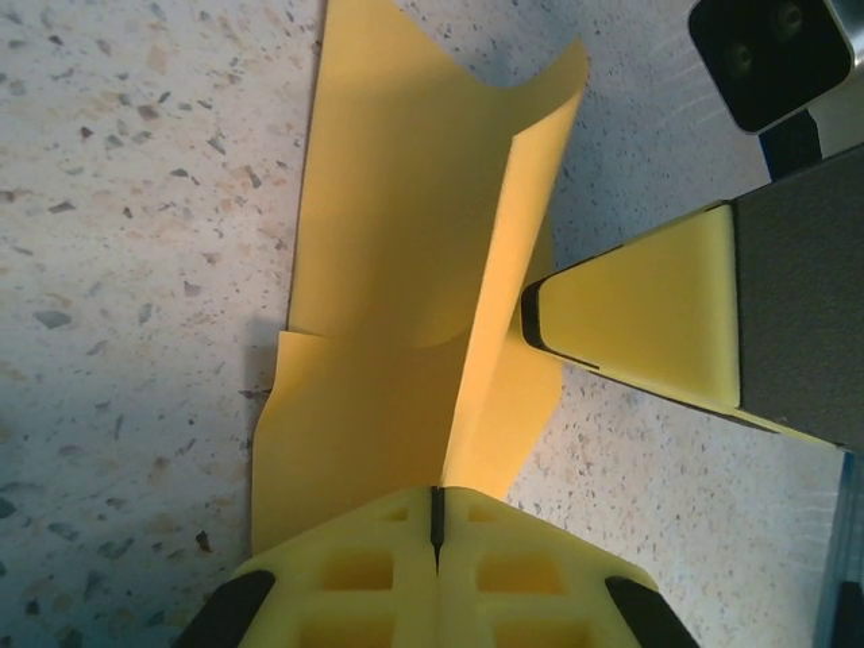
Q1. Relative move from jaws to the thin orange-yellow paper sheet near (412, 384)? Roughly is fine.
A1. Left: 6 millimetres; up: 6 millimetres; forward: 33 millimetres.

